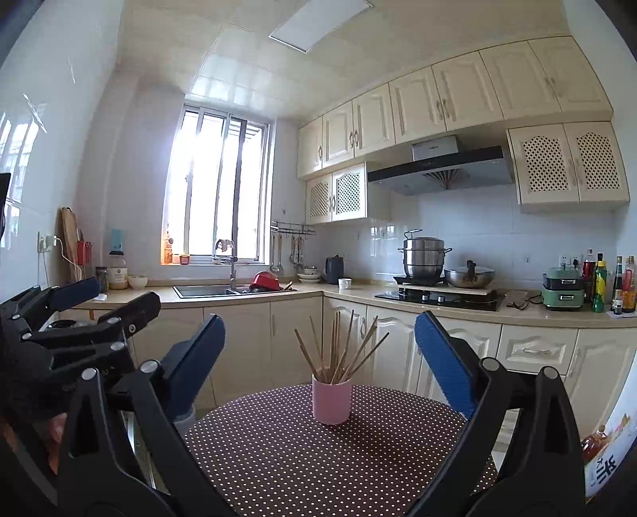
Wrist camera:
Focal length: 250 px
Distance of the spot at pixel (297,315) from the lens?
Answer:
~1.64 metres
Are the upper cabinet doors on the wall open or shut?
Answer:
Shut
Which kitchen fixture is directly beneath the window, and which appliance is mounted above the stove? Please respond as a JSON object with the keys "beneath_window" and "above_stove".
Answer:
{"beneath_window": "sink", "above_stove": "range hood"}
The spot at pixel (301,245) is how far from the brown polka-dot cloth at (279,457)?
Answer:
~2.22 metres
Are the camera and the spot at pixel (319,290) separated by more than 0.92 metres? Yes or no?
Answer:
yes
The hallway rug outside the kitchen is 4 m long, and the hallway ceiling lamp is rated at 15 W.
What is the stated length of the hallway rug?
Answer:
4 m
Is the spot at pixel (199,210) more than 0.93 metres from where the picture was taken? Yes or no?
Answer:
yes
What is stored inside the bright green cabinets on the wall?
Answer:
The wall cabinets are cream-coloured rather than bright green, and their contents are not visible because the doors are closed.
